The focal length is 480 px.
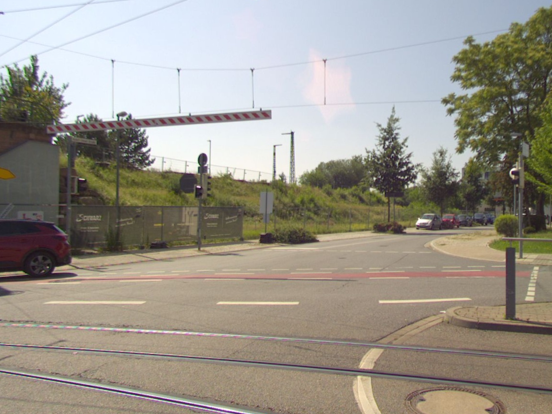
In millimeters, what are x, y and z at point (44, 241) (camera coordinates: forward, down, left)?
(14114, 917, 6272)

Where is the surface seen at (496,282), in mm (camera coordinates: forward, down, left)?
(9701, 1571, -4676)

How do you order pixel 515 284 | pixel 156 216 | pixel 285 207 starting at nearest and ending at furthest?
pixel 515 284 < pixel 156 216 < pixel 285 207

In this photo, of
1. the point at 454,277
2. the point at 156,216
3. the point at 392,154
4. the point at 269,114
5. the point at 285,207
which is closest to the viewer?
the point at 454,277

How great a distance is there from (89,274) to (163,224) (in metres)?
9.66

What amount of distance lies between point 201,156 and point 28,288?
1225cm

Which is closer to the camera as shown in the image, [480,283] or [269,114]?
[480,283]

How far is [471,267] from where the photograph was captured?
41.4ft

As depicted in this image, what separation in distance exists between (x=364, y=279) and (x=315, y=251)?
10.3 meters

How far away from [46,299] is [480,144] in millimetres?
26423

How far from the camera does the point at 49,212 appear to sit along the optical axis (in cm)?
2413

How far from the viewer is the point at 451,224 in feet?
165

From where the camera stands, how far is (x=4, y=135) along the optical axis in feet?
74.2

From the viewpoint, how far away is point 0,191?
2222 centimetres

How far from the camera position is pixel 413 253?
18.4m

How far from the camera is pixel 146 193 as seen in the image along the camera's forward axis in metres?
37.5

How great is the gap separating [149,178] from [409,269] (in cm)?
3800

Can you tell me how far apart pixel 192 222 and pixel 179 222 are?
840 millimetres

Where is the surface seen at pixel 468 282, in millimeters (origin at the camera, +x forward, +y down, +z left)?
(9925, 1589, -4136)

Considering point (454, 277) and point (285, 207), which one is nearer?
point (454, 277)

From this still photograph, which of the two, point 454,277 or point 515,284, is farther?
point 454,277

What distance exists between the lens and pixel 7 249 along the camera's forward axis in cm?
1363

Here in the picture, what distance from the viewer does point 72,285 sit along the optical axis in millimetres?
11584
